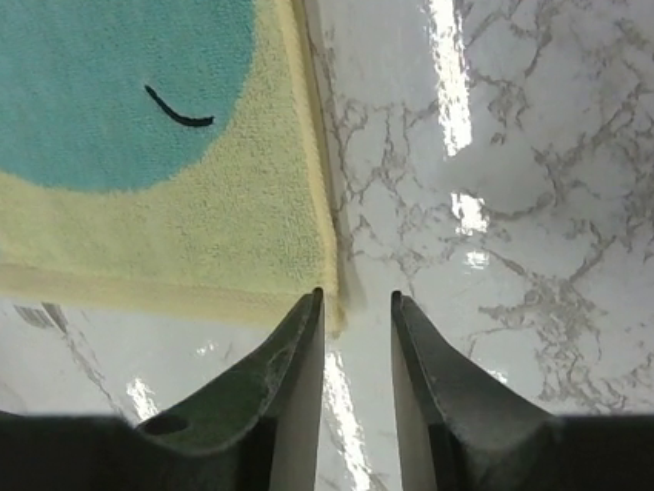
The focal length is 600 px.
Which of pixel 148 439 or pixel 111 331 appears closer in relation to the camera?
pixel 148 439

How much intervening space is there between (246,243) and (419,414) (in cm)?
13.9

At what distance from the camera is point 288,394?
0.293 feet

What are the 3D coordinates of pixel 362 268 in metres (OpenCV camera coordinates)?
(0.012, 0.008, 0.202)

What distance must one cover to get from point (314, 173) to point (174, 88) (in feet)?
0.186

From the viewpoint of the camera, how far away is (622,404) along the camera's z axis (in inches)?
6.90

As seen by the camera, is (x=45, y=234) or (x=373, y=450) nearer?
(x=373, y=450)

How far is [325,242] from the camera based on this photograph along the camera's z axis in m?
0.201

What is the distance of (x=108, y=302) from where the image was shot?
278 mm

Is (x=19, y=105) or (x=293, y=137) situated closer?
(x=293, y=137)

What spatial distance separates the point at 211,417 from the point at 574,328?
128 mm

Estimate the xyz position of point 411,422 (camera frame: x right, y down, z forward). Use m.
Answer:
(0.014, 0.029, 0.098)

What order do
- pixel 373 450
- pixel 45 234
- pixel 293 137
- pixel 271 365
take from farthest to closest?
1. pixel 45 234
2. pixel 373 450
3. pixel 293 137
4. pixel 271 365

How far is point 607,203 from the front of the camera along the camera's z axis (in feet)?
0.499

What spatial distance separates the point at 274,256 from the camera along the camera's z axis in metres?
0.212

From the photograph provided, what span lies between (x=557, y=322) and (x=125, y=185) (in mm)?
164

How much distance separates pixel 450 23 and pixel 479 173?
0.135ft

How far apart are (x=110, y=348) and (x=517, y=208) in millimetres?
221

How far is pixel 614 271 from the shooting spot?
0.159 meters

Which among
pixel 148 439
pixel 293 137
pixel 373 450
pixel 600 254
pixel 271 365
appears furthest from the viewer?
pixel 373 450

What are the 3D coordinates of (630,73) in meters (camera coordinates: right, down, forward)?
(0.072, -0.041, 0.136)

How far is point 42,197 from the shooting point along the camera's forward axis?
266mm

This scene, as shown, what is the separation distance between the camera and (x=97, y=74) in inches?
8.44
